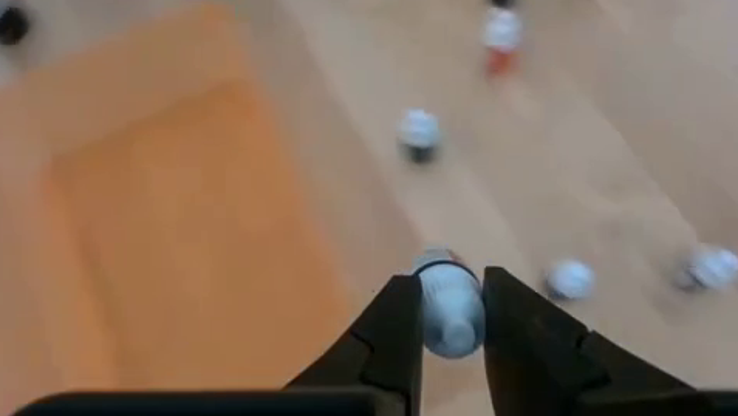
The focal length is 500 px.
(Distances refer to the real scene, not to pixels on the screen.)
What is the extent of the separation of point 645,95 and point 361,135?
0.602 feet

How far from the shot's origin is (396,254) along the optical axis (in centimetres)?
29.7

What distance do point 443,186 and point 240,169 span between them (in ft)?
0.430

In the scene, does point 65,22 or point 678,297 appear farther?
point 65,22

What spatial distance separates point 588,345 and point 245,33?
34.6 cm

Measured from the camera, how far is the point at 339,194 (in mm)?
314

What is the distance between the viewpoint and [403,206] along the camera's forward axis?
30.5 cm

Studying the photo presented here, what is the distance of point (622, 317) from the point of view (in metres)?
0.268

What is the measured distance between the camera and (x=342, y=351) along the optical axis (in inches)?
2.67

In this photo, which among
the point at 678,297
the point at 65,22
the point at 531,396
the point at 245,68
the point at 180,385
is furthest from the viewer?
the point at 65,22

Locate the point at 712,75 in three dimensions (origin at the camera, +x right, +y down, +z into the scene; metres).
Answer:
(0.220, -0.085, 0.301)

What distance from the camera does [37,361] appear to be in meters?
0.310

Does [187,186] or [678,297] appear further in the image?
[187,186]

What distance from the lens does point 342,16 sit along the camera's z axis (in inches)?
13.90

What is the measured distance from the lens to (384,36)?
34.3 cm

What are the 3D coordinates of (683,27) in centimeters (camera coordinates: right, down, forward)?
(20.8, -12.0, 31.4)

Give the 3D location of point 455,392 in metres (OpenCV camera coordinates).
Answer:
(0.048, 0.101, 0.271)

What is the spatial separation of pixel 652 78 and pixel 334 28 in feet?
0.703

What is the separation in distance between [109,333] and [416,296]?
281 millimetres

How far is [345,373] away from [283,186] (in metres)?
0.266

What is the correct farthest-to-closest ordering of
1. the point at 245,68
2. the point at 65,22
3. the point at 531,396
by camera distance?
the point at 65,22, the point at 245,68, the point at 531,396

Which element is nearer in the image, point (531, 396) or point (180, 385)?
point (531, 396)

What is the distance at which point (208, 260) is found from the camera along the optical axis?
31.4 cm
